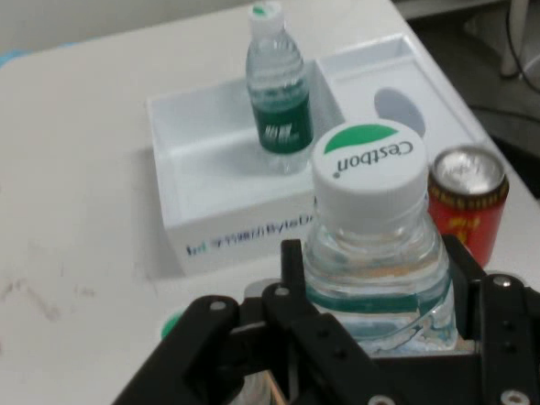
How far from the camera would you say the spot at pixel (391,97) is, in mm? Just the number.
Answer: 631
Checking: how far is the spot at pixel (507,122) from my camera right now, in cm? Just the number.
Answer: 138.7
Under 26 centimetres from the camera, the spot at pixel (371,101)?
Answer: no
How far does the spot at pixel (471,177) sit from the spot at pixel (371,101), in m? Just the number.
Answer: 0.216
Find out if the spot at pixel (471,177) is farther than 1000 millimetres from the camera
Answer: no
